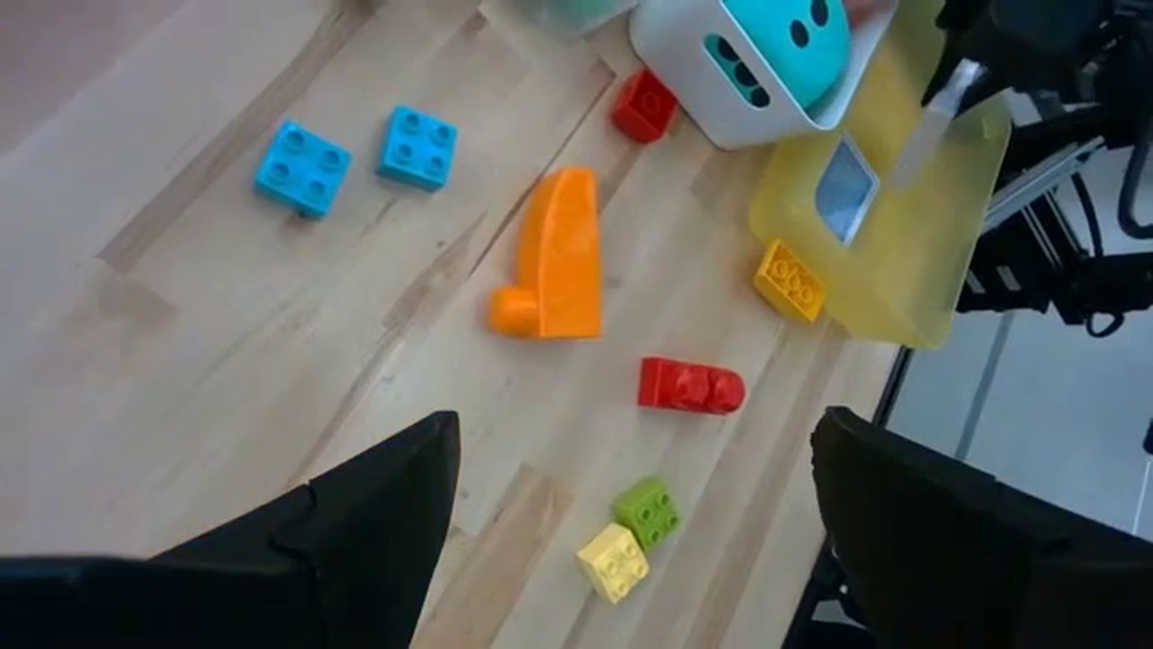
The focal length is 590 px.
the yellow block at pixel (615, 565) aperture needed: 3.4 cm.
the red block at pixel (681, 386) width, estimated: 2.8 cm.
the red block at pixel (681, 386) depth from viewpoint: 35.7 cm.
